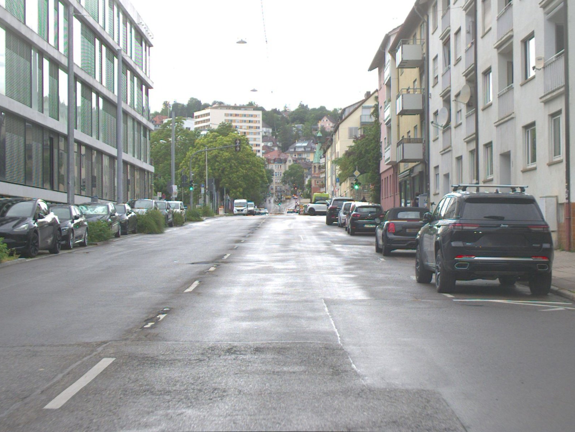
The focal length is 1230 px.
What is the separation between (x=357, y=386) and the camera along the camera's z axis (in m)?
11.2

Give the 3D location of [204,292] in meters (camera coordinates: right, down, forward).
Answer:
(-1.48, 1.35, 21.94)

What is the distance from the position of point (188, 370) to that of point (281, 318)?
549 cm

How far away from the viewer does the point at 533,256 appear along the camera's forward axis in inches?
812

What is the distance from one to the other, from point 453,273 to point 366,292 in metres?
2.02

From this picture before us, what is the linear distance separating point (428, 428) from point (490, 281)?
12459 millimetres

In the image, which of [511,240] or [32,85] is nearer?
[511,240]

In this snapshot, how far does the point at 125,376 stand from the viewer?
11.6 metres

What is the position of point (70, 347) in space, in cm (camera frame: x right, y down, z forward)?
(-248, 149, 1408)

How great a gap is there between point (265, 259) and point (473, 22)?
2299cm

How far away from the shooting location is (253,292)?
73.0 feet

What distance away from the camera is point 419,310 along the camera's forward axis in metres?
19.1

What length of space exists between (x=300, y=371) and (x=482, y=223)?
9.54m

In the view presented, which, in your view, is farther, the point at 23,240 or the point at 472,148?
the point at 472,148

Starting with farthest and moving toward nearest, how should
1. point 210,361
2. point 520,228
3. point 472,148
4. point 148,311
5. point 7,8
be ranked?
point 472,148 > point 7,8 > point 520,228 > point 148,311 > point 210,361

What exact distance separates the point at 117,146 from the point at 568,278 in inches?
2215

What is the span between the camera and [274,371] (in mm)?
11984

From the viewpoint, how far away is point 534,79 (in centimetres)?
3945

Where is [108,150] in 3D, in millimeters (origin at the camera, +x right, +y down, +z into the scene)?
(-11303, -4109, 77628)

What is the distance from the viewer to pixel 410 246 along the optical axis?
118 ft

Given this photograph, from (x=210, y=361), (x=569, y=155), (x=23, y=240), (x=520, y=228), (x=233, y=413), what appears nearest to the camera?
(x=233, y=413)

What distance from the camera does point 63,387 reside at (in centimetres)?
1088

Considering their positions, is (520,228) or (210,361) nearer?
(210,361)
